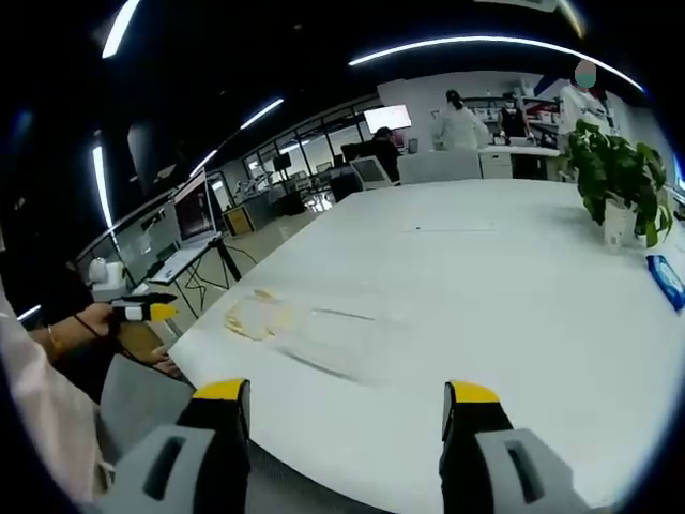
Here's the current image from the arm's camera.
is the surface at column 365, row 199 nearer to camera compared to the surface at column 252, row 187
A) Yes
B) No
A
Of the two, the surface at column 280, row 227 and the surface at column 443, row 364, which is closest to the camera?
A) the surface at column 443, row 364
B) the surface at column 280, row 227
A
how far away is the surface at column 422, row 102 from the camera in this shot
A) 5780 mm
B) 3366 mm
B
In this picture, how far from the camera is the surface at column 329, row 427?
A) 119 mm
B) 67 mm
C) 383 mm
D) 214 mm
D
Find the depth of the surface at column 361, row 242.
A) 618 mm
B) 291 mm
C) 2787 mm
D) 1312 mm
A
